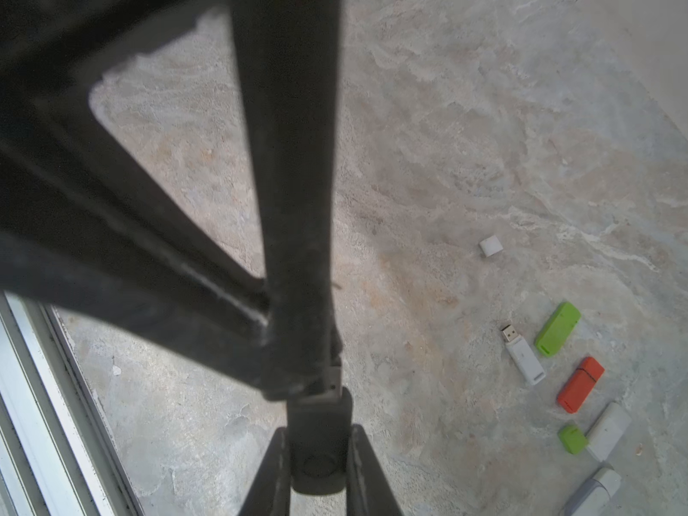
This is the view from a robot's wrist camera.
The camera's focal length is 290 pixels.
Not the pixel distance, the real one: how far is pixel <192, 114> from pixel <579, 148> (centimetres)?
About 44.9 centimetres
Taking depth into account, what's the distance between pixel <615, 331> and pixel <543, 493> (centimetres)?
About 17.2 centimetres
Taking depth into account, what's the distance between pixel <350, 498> and pixel <518, 396> (centimetres)?
About 27.8 centimetres
is pixel <458, 102> behind pixel <543, 493> depth-wise
Yes
Camera distance of pixel <518, 396> (centimetres)?
About 29.1 centimetres
